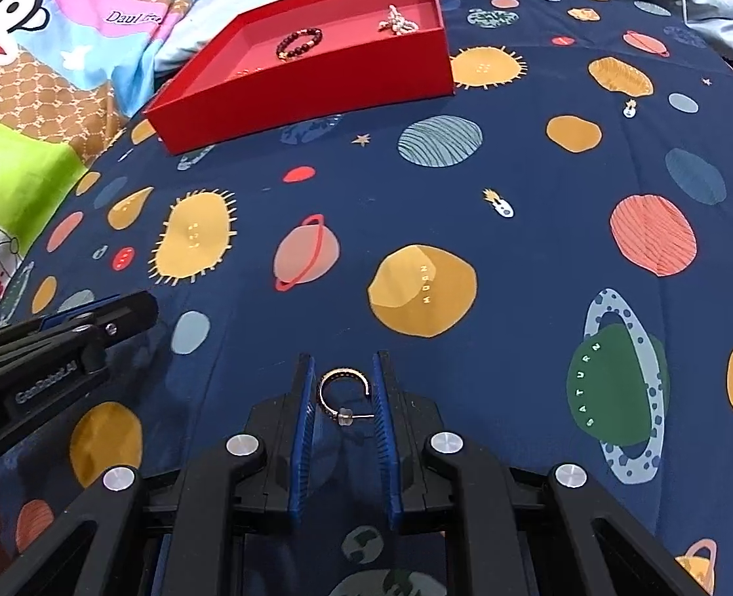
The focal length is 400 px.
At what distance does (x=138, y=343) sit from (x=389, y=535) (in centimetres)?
16.4

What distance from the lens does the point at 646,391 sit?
121 mm

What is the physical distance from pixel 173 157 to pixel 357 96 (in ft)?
0.566

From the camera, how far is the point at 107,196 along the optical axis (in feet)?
1.018

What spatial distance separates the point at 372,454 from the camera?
0.140m

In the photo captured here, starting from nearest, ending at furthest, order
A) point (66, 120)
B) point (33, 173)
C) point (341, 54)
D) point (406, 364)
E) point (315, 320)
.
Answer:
point (406, 364) → point (315, 320) → point (341, 54) → point (33, 173) → point (66, 120)

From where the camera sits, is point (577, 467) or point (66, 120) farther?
point (66, 120)

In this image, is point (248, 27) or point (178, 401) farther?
point (248, 27)

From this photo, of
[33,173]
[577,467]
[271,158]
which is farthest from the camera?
[33,173]

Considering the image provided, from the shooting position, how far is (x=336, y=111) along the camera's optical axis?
26.3 cm

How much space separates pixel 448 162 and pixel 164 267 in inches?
7.10

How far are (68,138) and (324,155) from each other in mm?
364

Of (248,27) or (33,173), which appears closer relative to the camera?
(33,173)

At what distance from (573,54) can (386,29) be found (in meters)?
0.191

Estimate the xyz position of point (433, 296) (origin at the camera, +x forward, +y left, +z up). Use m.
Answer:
(0.169, -0.028, 0.001)

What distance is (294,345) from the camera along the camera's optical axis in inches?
6.88

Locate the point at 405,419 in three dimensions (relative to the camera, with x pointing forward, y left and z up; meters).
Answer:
(0.093, -0.009, -0.029)

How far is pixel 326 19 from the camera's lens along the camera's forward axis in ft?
1.297

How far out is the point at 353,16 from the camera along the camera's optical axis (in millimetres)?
389

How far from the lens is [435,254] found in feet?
0.593

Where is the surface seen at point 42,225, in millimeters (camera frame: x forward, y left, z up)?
(341, 359, 73)

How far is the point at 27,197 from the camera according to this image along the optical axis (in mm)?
314

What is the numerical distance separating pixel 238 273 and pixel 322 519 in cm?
13.2
